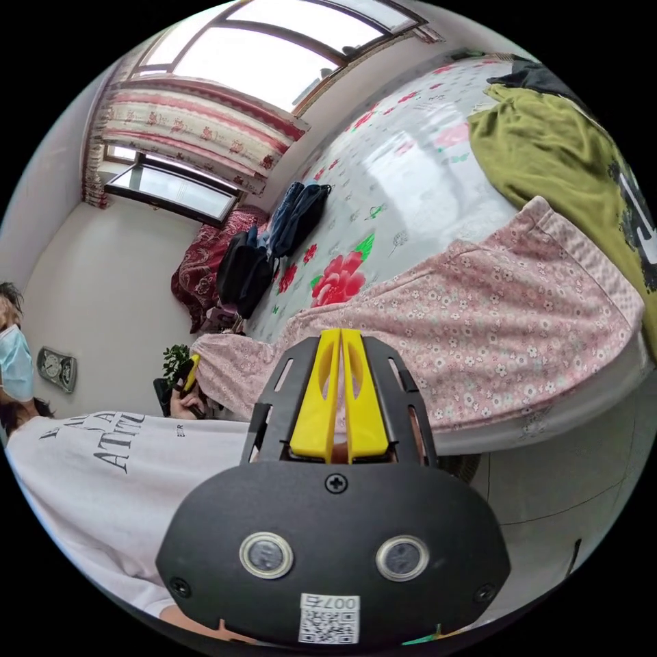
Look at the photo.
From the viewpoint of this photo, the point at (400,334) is 25.7 centimetres away.
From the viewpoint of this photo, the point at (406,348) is 24.0 centimetres away.
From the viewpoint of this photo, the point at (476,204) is 20.3 centimetres away.
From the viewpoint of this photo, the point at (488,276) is 17.1 centimetres away.
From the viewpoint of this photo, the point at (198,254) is 131.0 centimetres away.
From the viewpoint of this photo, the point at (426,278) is 24.8 centimetres away.
